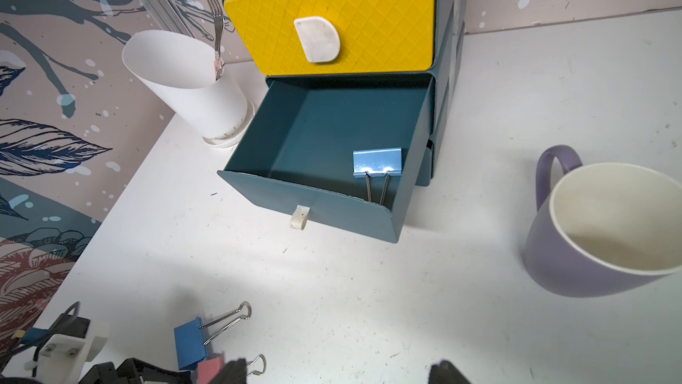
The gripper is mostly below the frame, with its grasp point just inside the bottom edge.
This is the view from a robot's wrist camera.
How far in front of the end effector tip, along its axis, is the drawer at pixel (390, 28), in cm? Format: JSON

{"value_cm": 17.9}

Sideways and up-down adjustment to point the claw at the drawer at pixel (390, 28), in cm? Format: JSON Positive means right and down.

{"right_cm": 4.0, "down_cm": -12.4}

